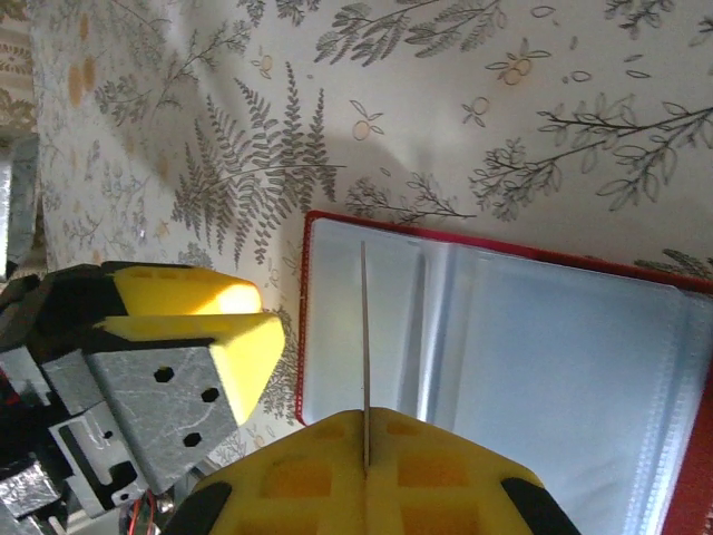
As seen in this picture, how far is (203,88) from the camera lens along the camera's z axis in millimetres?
253

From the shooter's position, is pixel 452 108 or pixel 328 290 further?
pixel 328 290

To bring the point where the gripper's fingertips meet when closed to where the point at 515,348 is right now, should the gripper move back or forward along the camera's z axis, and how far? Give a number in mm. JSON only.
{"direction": "forward", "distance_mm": 38}

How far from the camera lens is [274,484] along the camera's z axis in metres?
0.069

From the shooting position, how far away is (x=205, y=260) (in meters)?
0.269

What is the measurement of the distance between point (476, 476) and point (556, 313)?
7.2 cm

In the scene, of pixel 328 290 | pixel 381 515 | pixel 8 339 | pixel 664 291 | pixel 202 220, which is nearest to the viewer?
pixel 381 515

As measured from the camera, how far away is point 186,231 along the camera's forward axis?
0.282m

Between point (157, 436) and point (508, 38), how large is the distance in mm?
170

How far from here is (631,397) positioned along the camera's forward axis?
113 mm

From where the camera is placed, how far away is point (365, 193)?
0.179m

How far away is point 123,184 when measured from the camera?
346mm

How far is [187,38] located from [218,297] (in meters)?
0.167

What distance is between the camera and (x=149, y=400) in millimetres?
138

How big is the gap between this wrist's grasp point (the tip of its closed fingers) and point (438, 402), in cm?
6.9

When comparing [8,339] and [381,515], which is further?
[8,339]

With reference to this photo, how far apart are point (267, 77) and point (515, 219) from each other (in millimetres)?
144

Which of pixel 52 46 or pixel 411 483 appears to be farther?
pixel 52 46

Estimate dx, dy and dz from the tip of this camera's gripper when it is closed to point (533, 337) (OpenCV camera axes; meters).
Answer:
(0.050, -0.015, 0.035)

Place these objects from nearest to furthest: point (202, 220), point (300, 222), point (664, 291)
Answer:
point (664, 291), point (300, 222), point (202, 220)

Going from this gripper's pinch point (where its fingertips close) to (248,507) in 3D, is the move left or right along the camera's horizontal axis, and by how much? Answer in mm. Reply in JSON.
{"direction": "left", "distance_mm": 16}

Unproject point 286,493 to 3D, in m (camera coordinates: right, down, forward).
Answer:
(-0.012, 0.037, 0.071)

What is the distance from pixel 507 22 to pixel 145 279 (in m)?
0.168

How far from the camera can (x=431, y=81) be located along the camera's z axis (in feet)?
0.503

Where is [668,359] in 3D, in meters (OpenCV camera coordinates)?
(0.077, 0.023, 0.107)

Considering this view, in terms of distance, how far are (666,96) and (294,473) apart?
0.124m

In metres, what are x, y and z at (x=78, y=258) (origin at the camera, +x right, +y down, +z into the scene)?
(-0.287, -0.009, 0.440)
